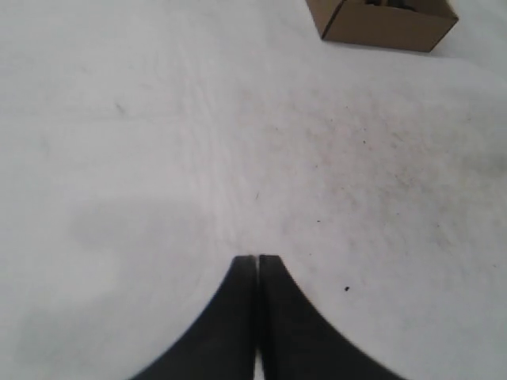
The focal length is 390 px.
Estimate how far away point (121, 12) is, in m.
0.35
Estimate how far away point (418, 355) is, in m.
0.27
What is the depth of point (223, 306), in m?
0.09
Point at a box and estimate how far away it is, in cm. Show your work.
Pixel: (384, 24)
Endpoints: (315, 26), (453, 26)
Size in pixels = 453 − 315 = 138 px
Real size ≈ 15.8 cm
Depth = focal length × real size ÷ size in pixels = 390 × 15.8 ÷ 138 = 44.7 cm
